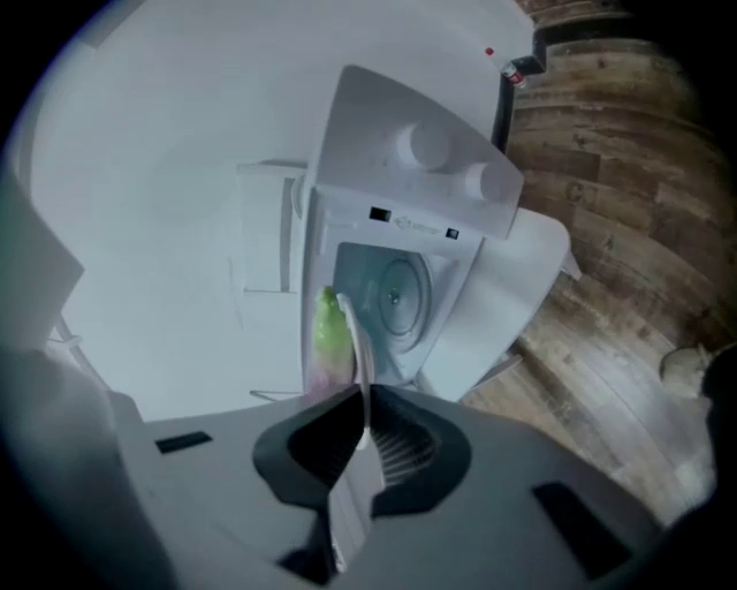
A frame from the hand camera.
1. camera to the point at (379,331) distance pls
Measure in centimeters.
44.3
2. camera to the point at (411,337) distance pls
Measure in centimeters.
33.0
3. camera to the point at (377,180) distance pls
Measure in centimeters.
12.3
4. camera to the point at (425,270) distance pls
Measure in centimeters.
29.8
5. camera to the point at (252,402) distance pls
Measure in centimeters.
71.2
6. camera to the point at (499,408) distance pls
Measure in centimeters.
51.7
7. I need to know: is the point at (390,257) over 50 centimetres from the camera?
No.
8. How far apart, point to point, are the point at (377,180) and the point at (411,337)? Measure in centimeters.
28.1
